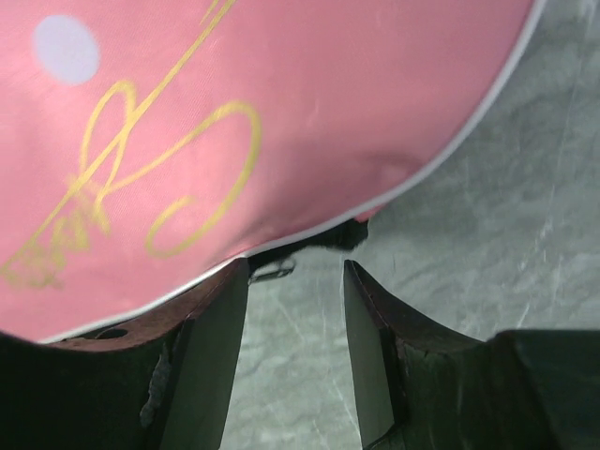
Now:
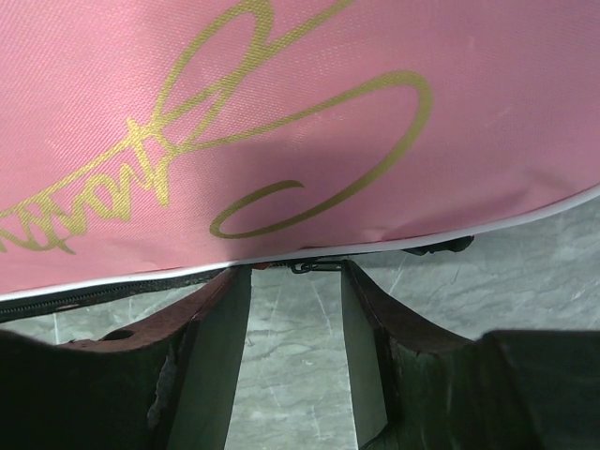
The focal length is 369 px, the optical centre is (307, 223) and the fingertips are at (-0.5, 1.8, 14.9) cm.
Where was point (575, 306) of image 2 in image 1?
[526, 277]
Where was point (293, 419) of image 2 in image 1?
[301, 439]
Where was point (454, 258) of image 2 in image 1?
[384, 248]
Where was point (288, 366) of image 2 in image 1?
[277, 379]
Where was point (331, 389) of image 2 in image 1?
[324, 400]
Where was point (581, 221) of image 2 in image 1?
[486, 192]
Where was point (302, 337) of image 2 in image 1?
[279, 347]
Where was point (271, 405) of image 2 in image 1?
[275, 424]
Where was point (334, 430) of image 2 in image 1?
[344, 448]
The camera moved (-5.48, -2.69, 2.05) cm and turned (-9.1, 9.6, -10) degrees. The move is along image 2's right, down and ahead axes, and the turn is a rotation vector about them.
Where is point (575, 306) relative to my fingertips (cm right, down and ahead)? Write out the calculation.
In image 1: (526, 277)
Lens distortion: small
Corrected for the turn = (526, 277) rotated by (9.1, -9.6, 10) degrees = (440, 245)
Disparity in x = 440 - 575 = -135 px
Pixels from centre = 440 - 307 = 133 px
Depth = (focal length × move right - pixels from centre × move ahead) / disparity = (369 × (-5.48) - 133 × 2.05) / (-135) = (-2022.12 - 272.65) / (-135) = -2294.77 / (-135) = 17.0 cm
Right of the camera ≈ 12.5 cm
Down from the camera ≈ 3.9 cm
Offset = (right, down, depth) - fingertips = (12.5, 3.9, 17.0) - (-0.5, 1.8, 14.9) = (13.0, 2.1, 2.1) cm
Between the fingers? no
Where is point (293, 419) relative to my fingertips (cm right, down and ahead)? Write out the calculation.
In image 1: (301, 439)
Lens distortion: small
Corrected for the turn = (301, 439) rotated by (9.1, -9.6, 10) degrees = (210, 361)
Disparity in x = 210 - 293 = -83 px
Pixels from centre = 210 - 307 = -97 px
Depth = (focal length × move right - pixels from centre × move ahead) / disparity = (369 × (-5.48) - (-97) × 2.05) / (-83) = (-2022.12 - (-198.85)) / (-83) = -1823.27 / (-83) = 22.0 cm
Right of the camera ≈ -0.8 cm
Down from the camera ≈ 11.9 cm
Offset = (right, down, depth) - fingertips = (-0.8, 11.9, 22.0) - (-0.5, 1.8, 14.9) = (-0.3, 10.1, 7.1) cm
Between the fingers? no
